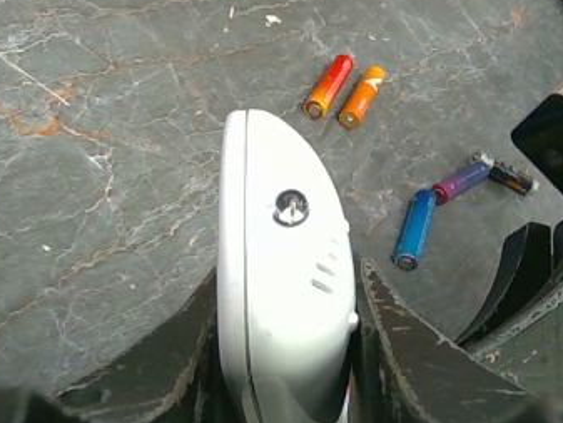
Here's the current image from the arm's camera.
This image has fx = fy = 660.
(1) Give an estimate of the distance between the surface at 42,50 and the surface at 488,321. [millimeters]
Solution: 189 millimeters
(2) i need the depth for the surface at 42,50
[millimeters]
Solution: 241 millimeters
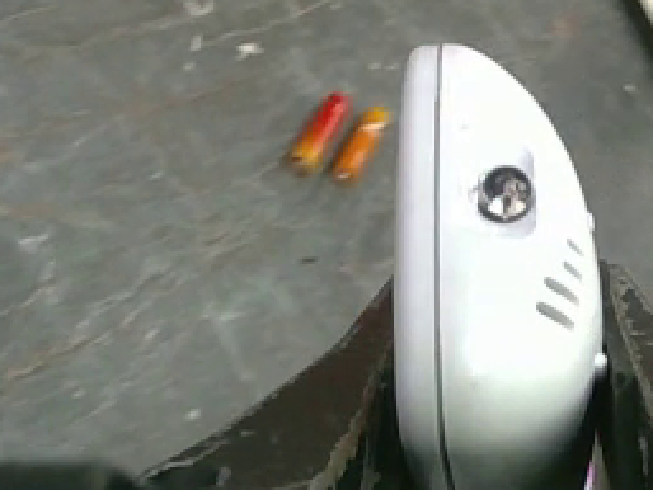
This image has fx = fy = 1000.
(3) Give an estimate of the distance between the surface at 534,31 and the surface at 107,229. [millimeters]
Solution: 298 millimeters
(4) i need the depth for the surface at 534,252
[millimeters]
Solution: 92 millimeters
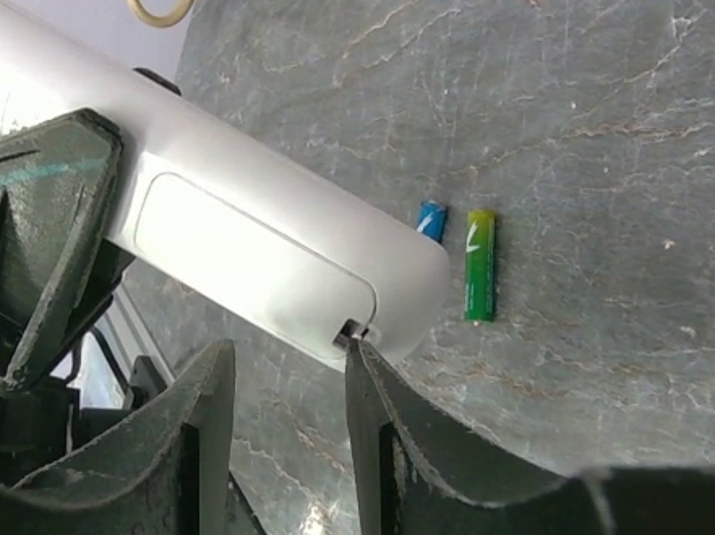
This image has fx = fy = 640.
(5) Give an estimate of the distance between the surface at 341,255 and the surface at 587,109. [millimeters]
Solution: 125 millimeters
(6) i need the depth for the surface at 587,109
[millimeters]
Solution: 225 millimeters
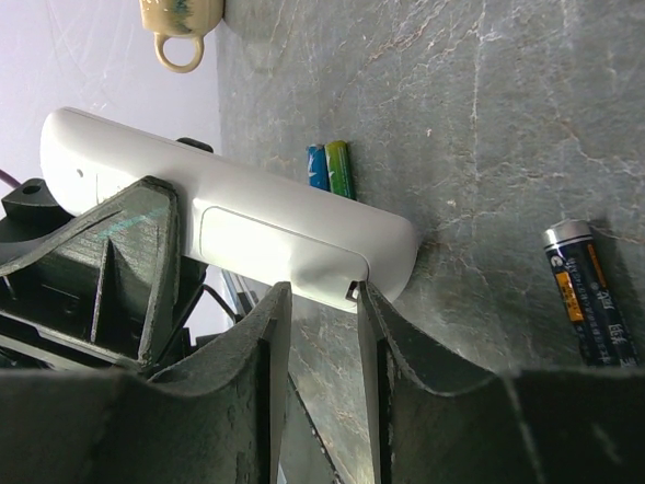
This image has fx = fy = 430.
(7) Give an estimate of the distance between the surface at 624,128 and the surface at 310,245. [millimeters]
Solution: 92 millimeters
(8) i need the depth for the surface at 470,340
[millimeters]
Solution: 134 millimeters
